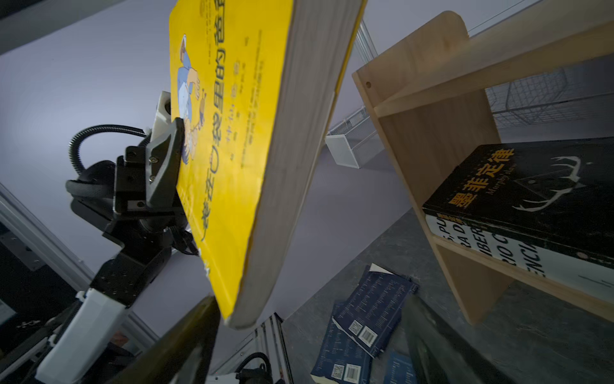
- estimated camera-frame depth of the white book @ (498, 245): 255 mm
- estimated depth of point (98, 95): 535 mm
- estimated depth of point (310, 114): 61 mm
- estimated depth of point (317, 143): 65 mm
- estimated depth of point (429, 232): 350 mm
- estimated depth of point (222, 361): 698 mm
